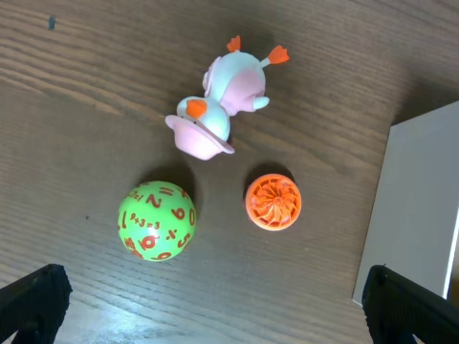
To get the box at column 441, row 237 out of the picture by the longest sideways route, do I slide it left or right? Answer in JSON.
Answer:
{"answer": "left"}
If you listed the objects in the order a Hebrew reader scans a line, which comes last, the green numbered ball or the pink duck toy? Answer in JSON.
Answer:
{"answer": "the green numbered ball"}
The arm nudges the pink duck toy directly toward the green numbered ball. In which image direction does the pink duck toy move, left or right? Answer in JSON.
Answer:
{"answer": "left"}
